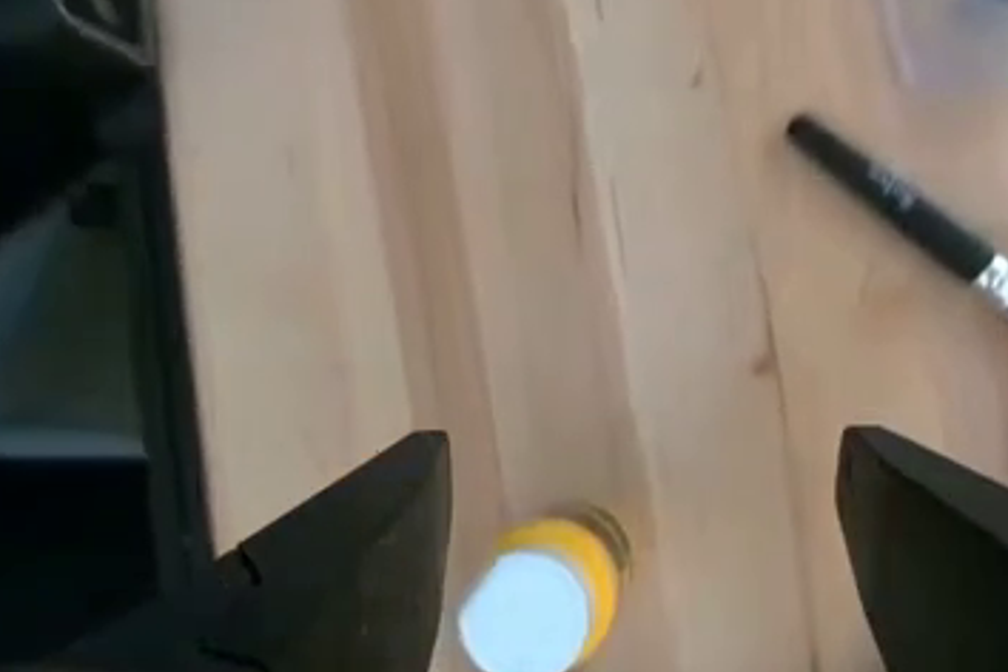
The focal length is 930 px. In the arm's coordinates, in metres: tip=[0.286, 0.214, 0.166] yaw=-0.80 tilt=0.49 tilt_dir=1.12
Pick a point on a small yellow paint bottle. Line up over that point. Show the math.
Small yellow paint bottle: pixel (536, 616)
Spot straight below the gripper: (719, 440)
Error right in the image ≈ -0.033 m
Error up in the image ≈ -0.033 m
Image right, in the arm's axes = (cos(yaw), sin(yaw)) = (cos(-0.80), sin(-0.80)) = (0.697, -0.717)
Image up, in the arm's axes = (-sin(yaw), cos(yaw)) = (0.717, 0.697)
Move = error right × image right + error up × image up = -0.033 × (0.697, -0.717) + (-0.033) × (0.717, 0.697) = (-0.047, 0.001) m
New position = tip + move = (0.286, 0.214) + (-0.047, 0.001) = (0.239, 0.215) m
Distance to move = √((-0.047)² + 0.001²) = 0.047 m
Lined up to begin with (within 0.02 m)? 0.047 ≥ 0.02, so no
